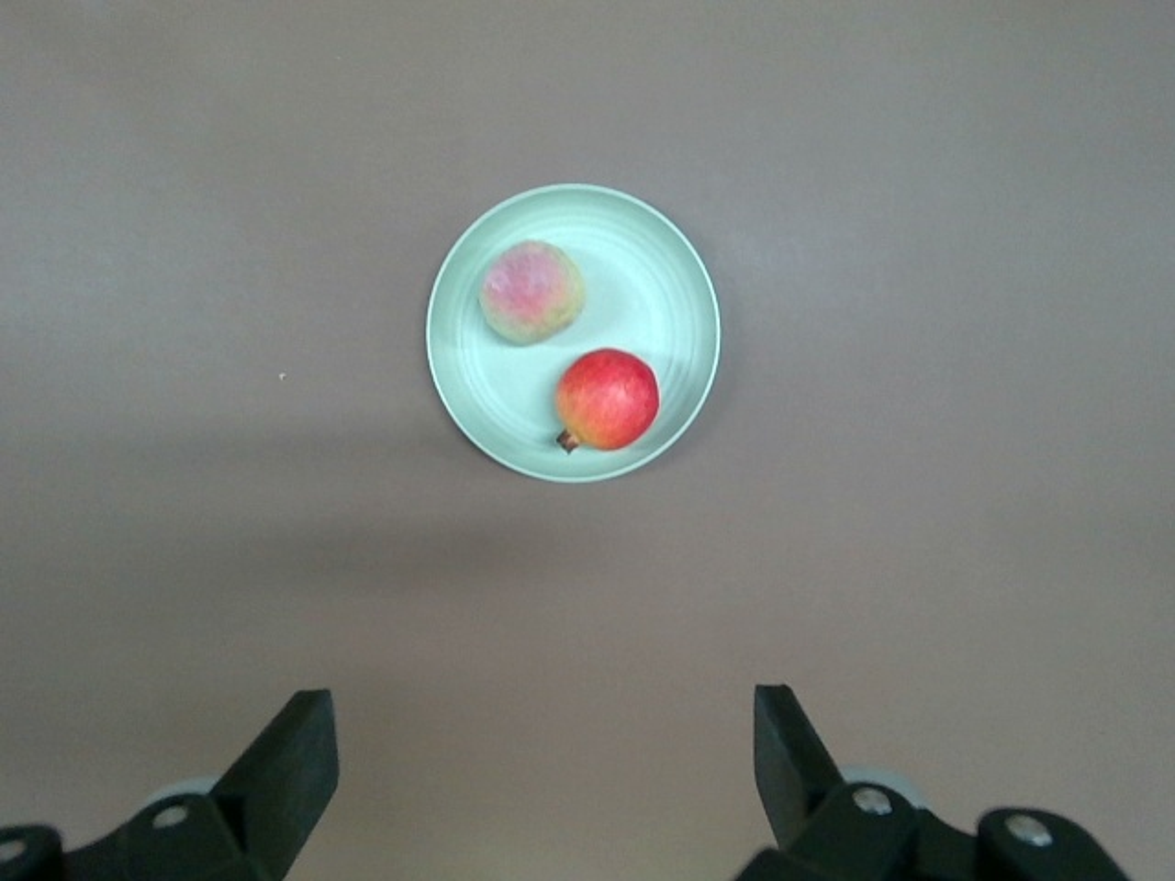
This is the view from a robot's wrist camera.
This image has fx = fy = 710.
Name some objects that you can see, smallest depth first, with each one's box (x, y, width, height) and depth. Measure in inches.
- pink peach: [479, 240, 107, 105]; 19.6 in
- red pomegranate: [554, 349, 105, 104]; 19.9 in
- light green plate: [426, 185, 294, 298]; 22.1 in

